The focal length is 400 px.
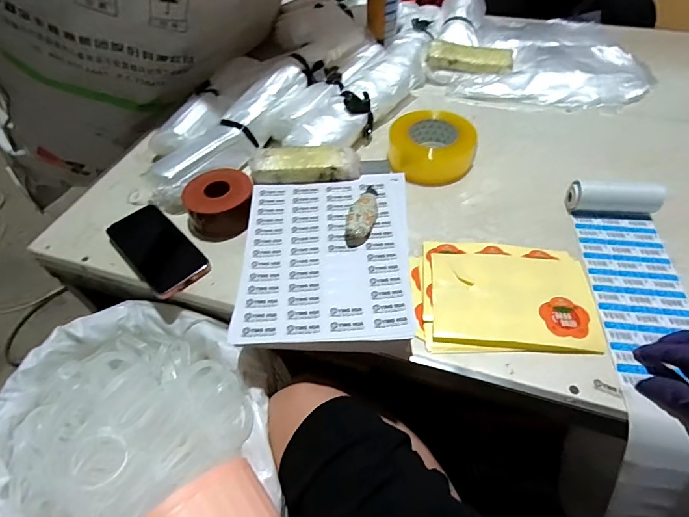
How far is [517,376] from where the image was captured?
43.2 centimetres

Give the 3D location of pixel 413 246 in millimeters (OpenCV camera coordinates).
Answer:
(96, -16, 561)

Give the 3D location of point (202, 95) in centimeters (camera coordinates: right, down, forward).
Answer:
(-25.8, -29.6, 74.3)

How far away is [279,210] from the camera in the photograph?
0.56 metres

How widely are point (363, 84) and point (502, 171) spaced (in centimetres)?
29.1

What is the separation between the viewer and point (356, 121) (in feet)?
2.24

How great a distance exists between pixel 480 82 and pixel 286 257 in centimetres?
55.9

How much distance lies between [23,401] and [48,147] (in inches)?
26.12

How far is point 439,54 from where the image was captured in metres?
0.81

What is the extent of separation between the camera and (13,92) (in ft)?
2.83

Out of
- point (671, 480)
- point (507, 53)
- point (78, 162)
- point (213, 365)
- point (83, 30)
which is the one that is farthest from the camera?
point (78, 162)

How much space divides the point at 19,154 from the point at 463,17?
3.531 ft

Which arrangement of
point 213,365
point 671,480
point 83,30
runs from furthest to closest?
point 83,30, point 213,365, point 671,480

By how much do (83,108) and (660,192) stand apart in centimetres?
103.7

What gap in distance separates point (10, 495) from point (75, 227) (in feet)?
1.16

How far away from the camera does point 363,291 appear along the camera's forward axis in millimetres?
469

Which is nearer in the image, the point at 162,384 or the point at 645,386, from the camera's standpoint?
the point at 645,386

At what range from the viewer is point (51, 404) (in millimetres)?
522

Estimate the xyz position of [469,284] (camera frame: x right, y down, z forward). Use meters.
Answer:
(0.155, 0.032, 0.495)

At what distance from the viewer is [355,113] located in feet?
2.26

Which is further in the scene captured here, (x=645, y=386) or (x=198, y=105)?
(x=198, y=105)

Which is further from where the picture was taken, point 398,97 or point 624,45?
point 624,45

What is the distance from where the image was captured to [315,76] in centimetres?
77.7
